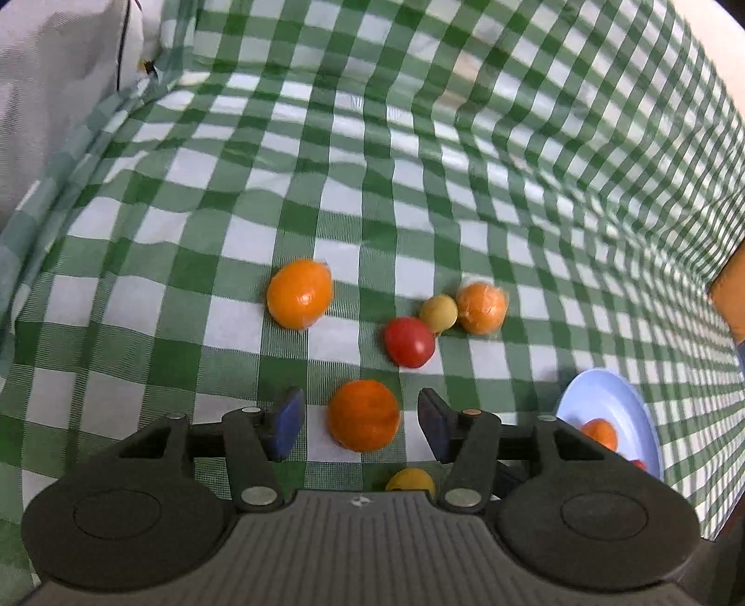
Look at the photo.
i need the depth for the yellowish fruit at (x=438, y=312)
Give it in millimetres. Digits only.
235
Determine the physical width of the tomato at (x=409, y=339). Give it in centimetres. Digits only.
3.2
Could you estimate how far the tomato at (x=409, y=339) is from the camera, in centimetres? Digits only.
21.2
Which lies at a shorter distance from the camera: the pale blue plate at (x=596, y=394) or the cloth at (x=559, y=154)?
pale blue plate
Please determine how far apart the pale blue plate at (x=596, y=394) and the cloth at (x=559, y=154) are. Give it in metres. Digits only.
0.375
